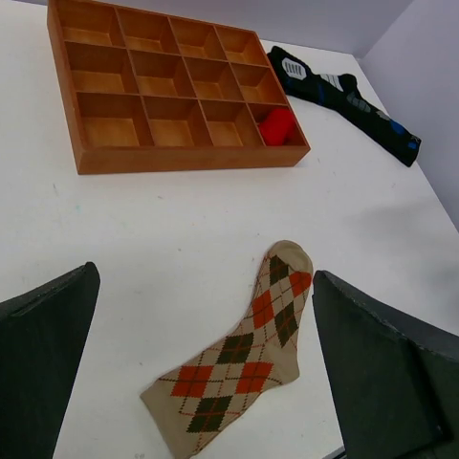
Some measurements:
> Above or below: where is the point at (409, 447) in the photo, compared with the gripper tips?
below
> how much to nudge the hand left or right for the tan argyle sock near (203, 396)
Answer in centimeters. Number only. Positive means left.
1.2
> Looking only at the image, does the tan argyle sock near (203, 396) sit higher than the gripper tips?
no
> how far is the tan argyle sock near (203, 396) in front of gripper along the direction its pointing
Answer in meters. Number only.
0.035
